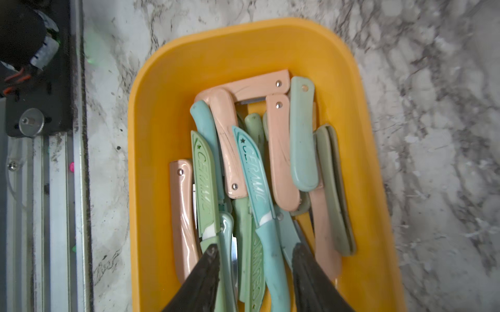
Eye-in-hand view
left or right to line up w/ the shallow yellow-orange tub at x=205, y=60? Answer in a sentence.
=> The side of the gripper that the shallow yellow-orange tub at x=205, y=60 is on is the left.
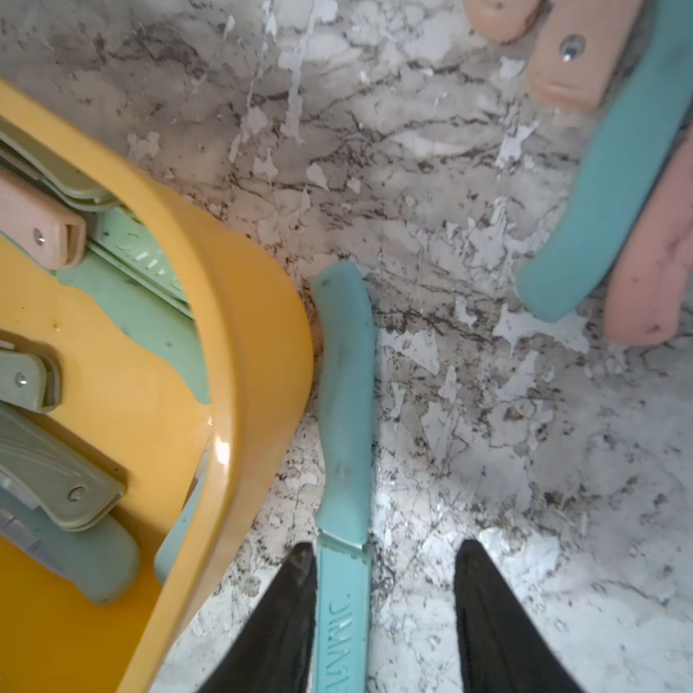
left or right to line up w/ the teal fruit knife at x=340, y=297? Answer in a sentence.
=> The side of the gripper that the teal fruit knife at x=340, y=297 is on is the left.
